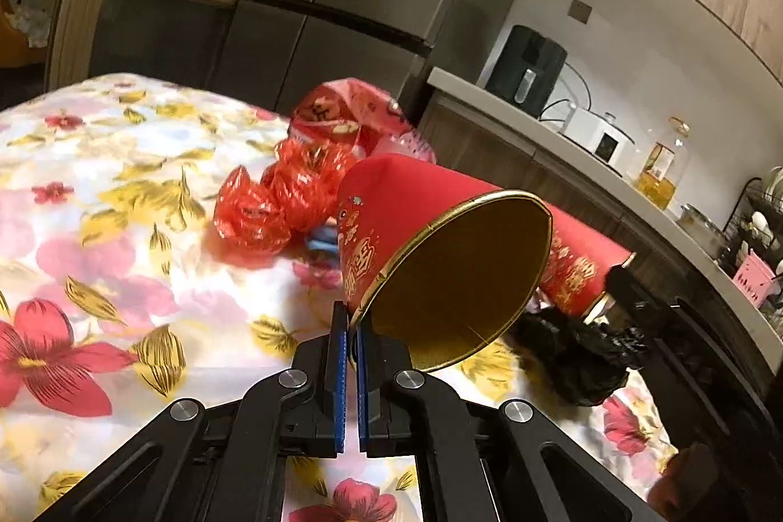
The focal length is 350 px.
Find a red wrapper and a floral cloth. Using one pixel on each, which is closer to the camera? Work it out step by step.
Red wrapper: at (250, 222), depth ≈ 18.1 cm
Floral cloth: at (66, 302), depth ≈ 10.9 cm
Depths: 10.9 < 18.1
Answer: floral cloth
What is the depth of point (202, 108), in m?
0.368
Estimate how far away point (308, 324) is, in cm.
17.5
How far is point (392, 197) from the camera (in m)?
0.119
